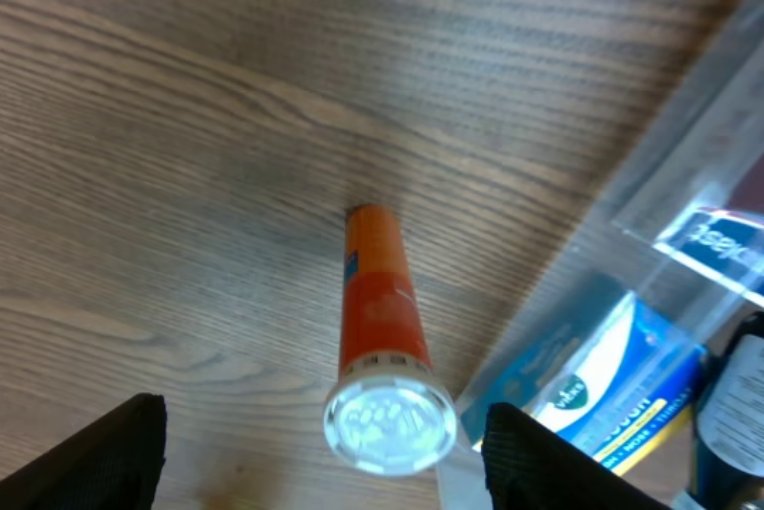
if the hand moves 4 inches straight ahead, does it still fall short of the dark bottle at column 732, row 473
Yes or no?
No

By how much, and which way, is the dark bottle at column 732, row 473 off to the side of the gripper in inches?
7.1 inches right

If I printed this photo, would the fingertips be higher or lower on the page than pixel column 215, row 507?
Higher

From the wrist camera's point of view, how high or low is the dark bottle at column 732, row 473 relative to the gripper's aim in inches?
4.0 inches down

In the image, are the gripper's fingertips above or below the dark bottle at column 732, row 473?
Above

